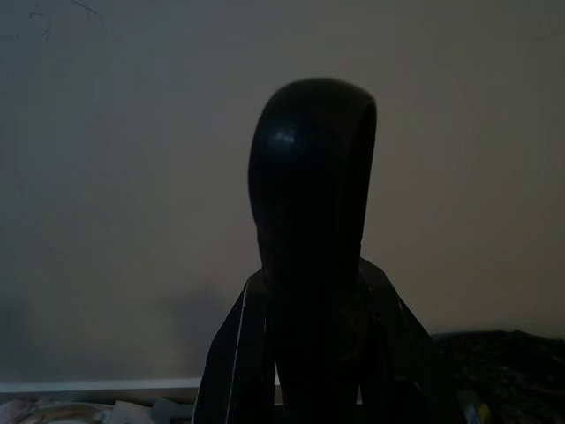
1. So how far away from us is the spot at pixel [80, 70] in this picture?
12.9 inches
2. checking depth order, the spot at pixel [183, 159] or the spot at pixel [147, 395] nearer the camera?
the spot at pixel [183, 159]
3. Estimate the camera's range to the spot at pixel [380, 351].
2.7 inches
